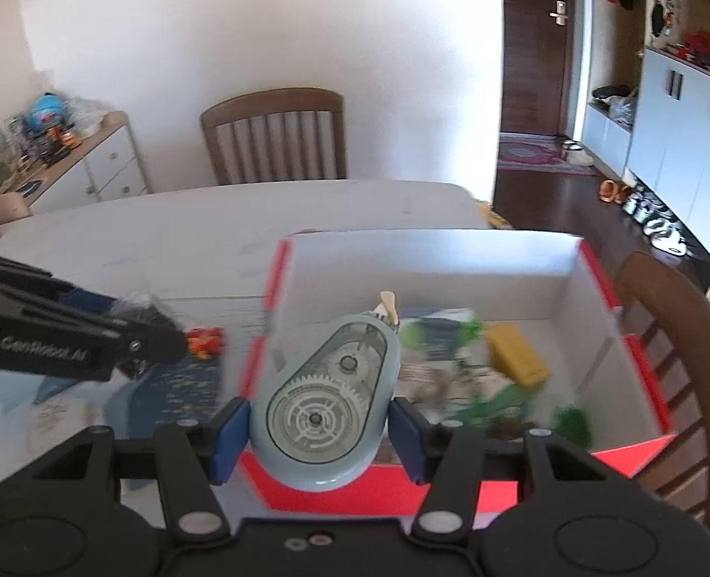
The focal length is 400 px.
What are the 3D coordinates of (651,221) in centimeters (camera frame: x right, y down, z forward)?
(164.7, -39.0, 180.2)

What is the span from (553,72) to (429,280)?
297.6 cm

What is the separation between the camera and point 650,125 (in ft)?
5.630

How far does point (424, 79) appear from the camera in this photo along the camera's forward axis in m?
1.158

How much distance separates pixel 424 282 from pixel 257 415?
277 millimetres

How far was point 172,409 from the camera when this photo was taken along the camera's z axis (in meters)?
0.349

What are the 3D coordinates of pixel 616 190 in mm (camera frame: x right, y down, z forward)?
(1598, -614, 2067)

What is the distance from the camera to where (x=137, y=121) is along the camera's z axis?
3.965 ft

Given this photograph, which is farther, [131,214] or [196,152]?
[196,152]

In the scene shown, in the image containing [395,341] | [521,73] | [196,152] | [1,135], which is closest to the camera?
[395,341]

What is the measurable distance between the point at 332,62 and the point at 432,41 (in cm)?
31.7

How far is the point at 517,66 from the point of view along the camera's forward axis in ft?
8.068

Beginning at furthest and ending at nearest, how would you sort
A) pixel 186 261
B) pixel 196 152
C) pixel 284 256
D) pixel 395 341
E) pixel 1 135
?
pixel 196 152 → pixel 1 135 → pixel 186 261 → pixel 284 256 → pixel 395 341

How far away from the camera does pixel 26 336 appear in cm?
9.4

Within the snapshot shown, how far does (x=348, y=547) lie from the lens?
0.166 feet

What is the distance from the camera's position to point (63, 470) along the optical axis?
64mm

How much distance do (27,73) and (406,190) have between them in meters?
1.404

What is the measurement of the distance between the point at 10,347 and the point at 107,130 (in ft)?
4.523

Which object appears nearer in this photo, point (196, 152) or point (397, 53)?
point (397, 53)

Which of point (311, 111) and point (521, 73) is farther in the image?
point (521, 73)

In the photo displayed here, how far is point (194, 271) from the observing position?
512 mm

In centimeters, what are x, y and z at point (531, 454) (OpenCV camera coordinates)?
(3.9, 3.5, 7.8)

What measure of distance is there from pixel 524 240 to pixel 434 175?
1098 millimetres
